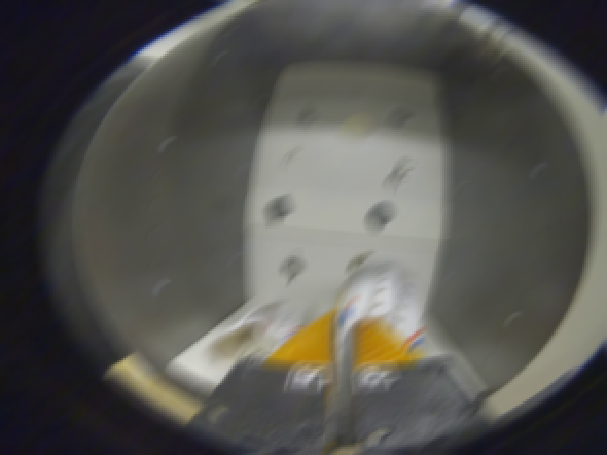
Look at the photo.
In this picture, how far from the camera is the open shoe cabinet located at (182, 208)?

0.209 m

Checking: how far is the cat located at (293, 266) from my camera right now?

0.343 m

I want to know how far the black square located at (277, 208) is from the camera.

0.344 m

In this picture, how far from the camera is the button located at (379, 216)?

0.304 m

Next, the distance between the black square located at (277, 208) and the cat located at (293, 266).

0.117 m

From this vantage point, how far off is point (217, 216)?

0.281 m

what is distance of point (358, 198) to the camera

0.311 m

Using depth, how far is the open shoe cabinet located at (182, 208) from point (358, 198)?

0.254 m

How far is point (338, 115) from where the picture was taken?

0.312 m

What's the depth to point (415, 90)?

0.268 m

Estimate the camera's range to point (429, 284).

0.289 m

